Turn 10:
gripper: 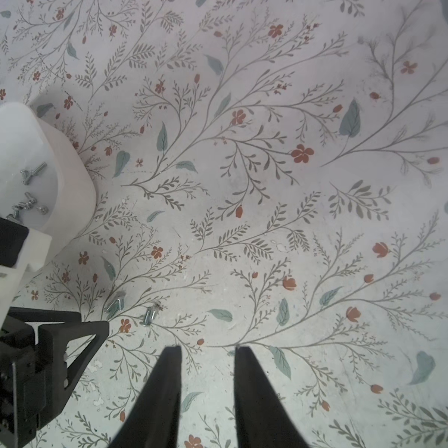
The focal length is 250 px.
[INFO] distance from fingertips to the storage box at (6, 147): 37.9 centimetres
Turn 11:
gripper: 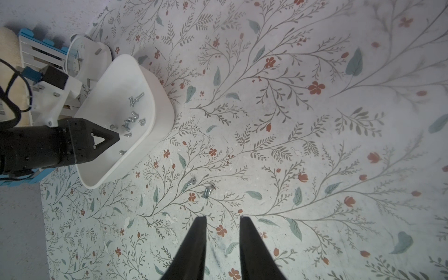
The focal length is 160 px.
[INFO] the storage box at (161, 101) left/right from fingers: 10.7 centimetres to the left
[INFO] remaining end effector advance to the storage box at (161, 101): 20.3 centimetres
